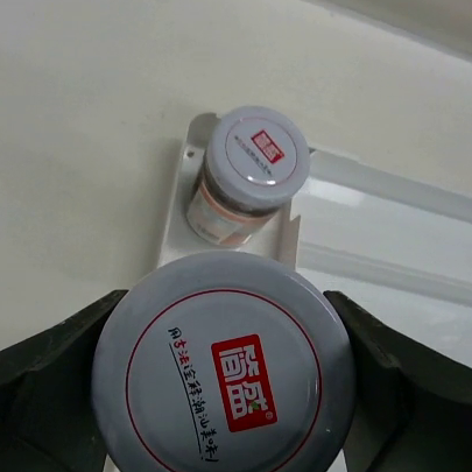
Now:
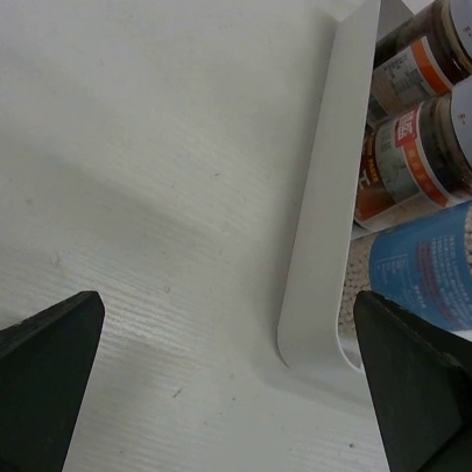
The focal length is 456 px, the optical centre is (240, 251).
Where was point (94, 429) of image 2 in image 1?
out of view
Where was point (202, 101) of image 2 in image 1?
[25, 296]
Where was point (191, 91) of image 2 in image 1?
[15, 291]
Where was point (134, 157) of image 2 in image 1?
out of view
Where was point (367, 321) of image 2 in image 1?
on the gripper
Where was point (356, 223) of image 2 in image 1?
hidden
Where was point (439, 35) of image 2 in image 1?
[210, 182]
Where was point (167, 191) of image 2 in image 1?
out of view
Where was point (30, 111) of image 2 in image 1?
out of view
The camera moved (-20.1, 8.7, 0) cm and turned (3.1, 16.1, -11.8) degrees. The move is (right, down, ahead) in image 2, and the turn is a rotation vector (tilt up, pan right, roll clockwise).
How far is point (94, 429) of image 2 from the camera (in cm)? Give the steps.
Match in image 1: out of view, so can't triangulate
Depth by eye ≈ 17.2 cm
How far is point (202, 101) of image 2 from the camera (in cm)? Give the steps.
Match in image 1: (25, 296)
Lens distortion: small
Corrected for the turn = (25, 296) rotated by (-3.1, -16.1, 11.8) degrees = (-171, 263)
Shift in x = -171 − 202 = -373 px
Pixels from centre = -171 − 240 = -411 px
Depth = (focal length × move right − pixels from centre × move ahead) / shift = (456 × (-20.1) − (-411) × 0) / (-373) = (-9165.6 − 0) / (-373) = -9165.6 / (-373) = 24.6 cm
